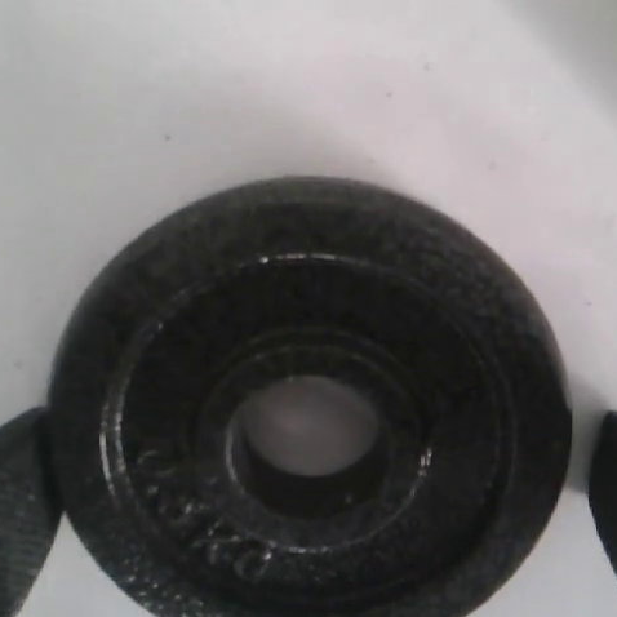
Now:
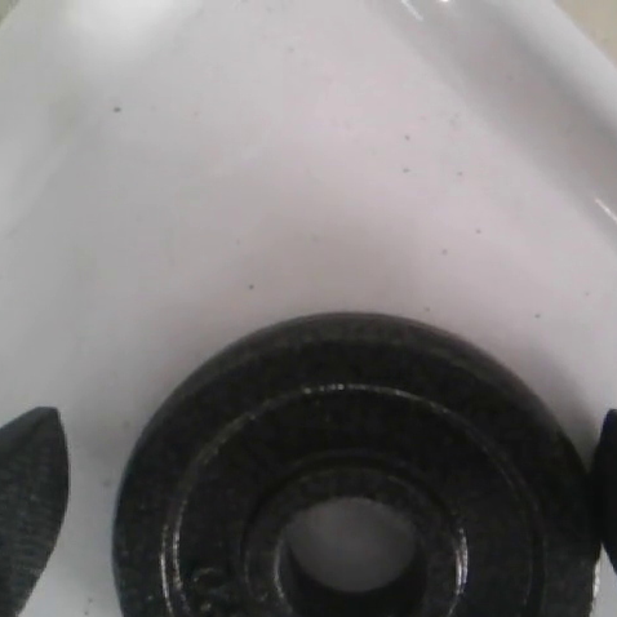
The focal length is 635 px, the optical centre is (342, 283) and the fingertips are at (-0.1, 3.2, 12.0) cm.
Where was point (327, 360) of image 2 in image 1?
[286, 226]
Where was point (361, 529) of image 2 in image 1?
[320, 409]
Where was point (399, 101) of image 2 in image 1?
out of view
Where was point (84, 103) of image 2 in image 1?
out of view
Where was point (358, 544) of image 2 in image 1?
[316, 425]
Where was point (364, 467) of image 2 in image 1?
[325, 345]
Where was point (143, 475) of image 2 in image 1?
[79, 352]
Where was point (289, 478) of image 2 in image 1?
[243, 355]
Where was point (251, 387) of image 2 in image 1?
[201, 255]
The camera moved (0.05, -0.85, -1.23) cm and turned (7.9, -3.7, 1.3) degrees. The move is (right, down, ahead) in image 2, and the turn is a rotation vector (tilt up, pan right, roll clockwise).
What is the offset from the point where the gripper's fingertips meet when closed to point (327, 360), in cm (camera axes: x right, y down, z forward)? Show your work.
In image 1: (286, 226)
Lens distortion: small
Without the rotation = (286, 226) rotated by (-7.9, 3.7, -1.3) degrees = (327, 315)
Parallax in y = 315 − 360 = -45 px
Pixels from centre = 315 − 283 = 32 px
Depth = (focal length × move down − pixels from centre × move ahead) / parallax = (635 × (-0.85) − 32 × (-1.23)) / (-45) = (-539.75 − (-39.36)) / (-45) = -500.39 / (-45) = 11.1 cm
Right of the camera = (x − centre x) × depth / focal length = (327 − 342) × 11.1 / 635 = -0.3 cm
Down from the camera = (y − centre y) × depth / focal length = (360 − 283) × 11.1 / 635 = 1.3 cm
From the fingertips = (right, down, depth) − fingertips = (-0.3, 1.3, 11.1) − (-0.1, 3.2, 12.0) = (-0.2, -1.9, -0.9) cm
If I closed now, would that point be between the fingertips? no
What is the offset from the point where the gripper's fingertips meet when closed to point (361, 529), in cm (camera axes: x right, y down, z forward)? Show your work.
In image 1: (320, 409)
Lens distortion: small, but the shift is too small to rely on once the turn is undone
Depth by eye ≈ 12.6 cm
Right of the camera = (x − centre x) × depth / focal length = (361 − 342) × 12.6 / 635 = 0.4 cm
Down from the camera = (y − centre y) × depth / focal length = (529 − 283) × 12.6 / 635 = 4.9 cm
From the fingertips = (right, down, depth) − fingertips = (0.4, 4.9, 12.6) − (-0.1, 3.2, 12.0) = (0.5, 1.7, 0.6) cm
If I closed now, would that point be between the fingertips? maybe
